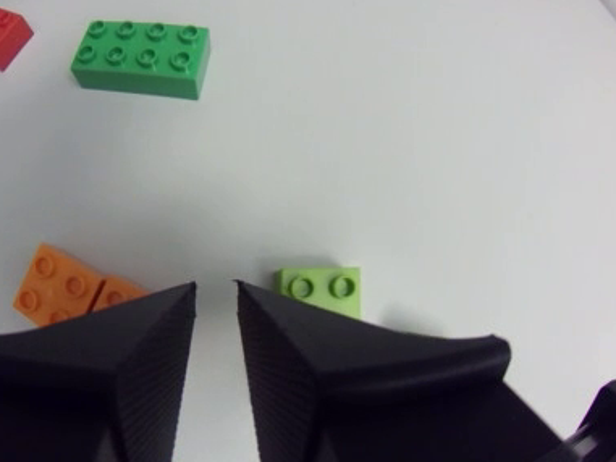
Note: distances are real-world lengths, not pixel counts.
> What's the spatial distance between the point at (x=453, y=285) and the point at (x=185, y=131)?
about 5.9 in
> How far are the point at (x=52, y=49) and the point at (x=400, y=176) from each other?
about 7.9 in
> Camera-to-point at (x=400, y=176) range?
about 6.9 in
